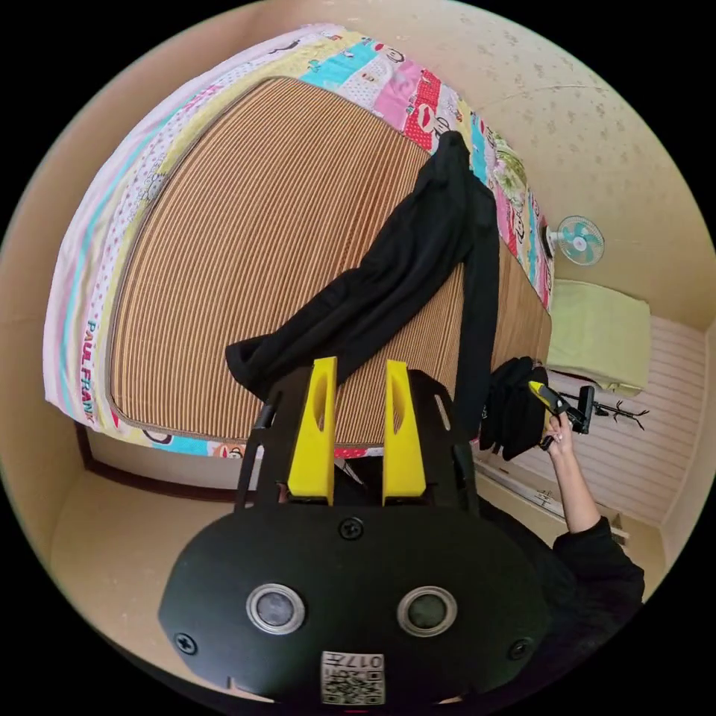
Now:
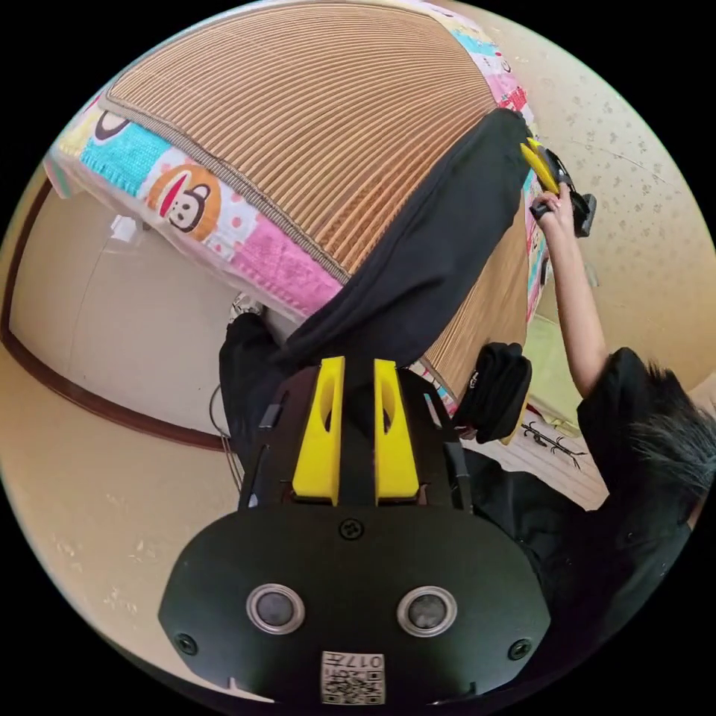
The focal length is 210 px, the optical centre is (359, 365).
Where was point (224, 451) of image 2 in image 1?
hidden
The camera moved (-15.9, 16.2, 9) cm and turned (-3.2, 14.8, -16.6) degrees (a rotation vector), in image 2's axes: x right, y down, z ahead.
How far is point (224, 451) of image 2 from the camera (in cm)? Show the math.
In image 1: hidden, so can't triangulate
Depth ≈ 91.3 cm
